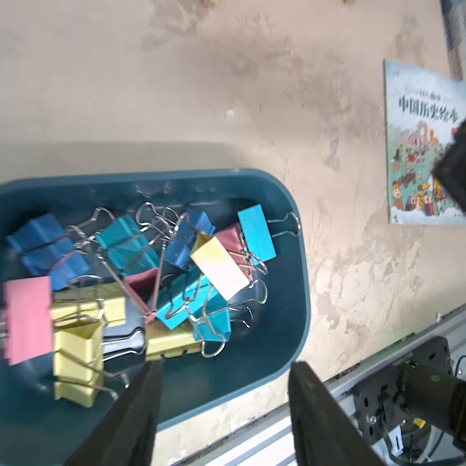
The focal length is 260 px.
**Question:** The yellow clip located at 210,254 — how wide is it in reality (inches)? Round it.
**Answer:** about 1 inch

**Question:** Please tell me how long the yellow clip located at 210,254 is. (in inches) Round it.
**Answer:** about 2 inches

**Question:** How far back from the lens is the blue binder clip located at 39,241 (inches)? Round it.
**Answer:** about 7 inches

